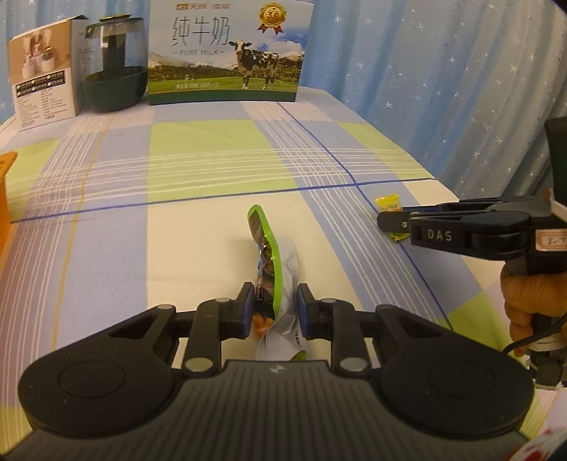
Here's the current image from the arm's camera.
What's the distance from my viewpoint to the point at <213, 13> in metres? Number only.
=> 0.308
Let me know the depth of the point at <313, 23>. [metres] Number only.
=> 0.503
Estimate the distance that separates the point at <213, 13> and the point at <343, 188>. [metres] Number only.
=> 0.339
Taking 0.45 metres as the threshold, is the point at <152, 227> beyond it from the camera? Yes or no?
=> no
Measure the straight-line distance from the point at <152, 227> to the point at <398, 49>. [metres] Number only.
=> 0.722
